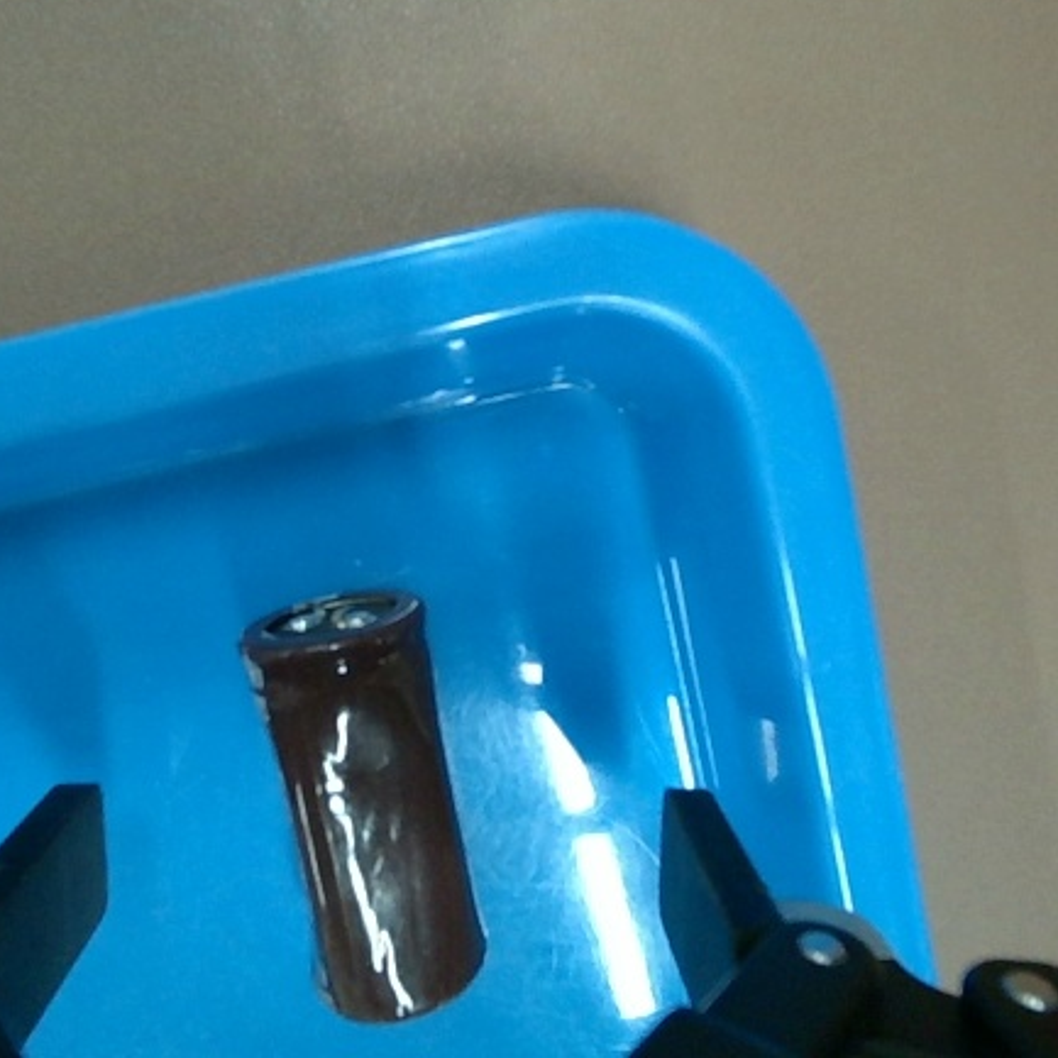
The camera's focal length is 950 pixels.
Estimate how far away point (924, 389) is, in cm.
16.7
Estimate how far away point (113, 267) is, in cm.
15.7
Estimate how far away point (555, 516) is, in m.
0.164
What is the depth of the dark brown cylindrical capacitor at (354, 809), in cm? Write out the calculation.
Physical size ~ 2.4 cm
Opposite edges: (293, 821), (450, 792)
Apparent size = sqrt((450 - 293)**2 + (821 - 792)**2) = 160 px
Depth = focal length * physical size / apparent size = 950 * 2.4 / 160 = 14.2 cm
